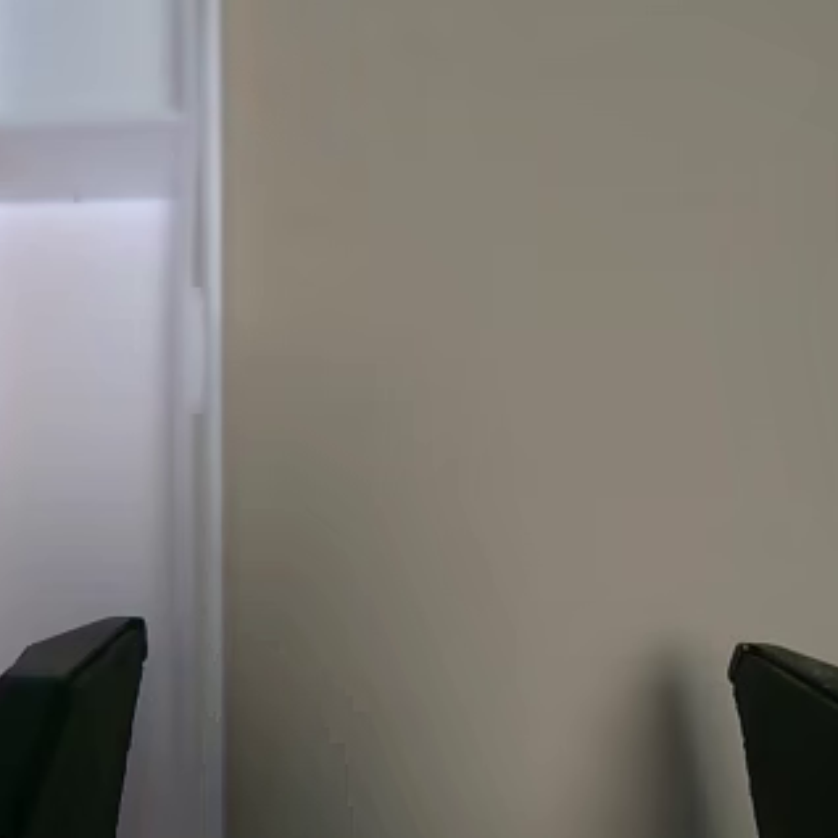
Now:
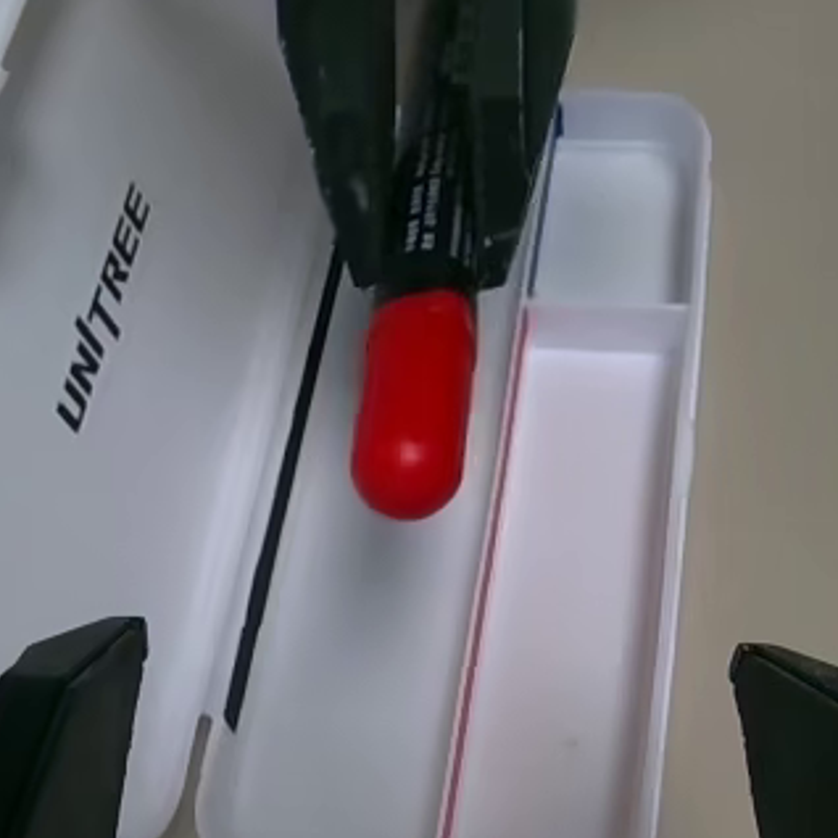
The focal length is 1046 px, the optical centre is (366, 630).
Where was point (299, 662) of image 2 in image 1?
hidden
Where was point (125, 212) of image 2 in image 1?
out of view
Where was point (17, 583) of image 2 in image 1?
out of view
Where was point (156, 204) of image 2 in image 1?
out of view
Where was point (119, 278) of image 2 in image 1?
out of view
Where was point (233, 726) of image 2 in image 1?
out of view
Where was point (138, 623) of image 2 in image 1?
on the gripper
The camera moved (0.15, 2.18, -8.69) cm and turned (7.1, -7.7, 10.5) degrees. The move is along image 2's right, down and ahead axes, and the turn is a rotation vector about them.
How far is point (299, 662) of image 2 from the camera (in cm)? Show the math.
Match in image 1: hidden, so can't triangulate
Depth: about 22.0 cm
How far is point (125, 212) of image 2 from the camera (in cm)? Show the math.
Match in image 1: out of view, so can't triangulate
Depth: about 20.5 cm
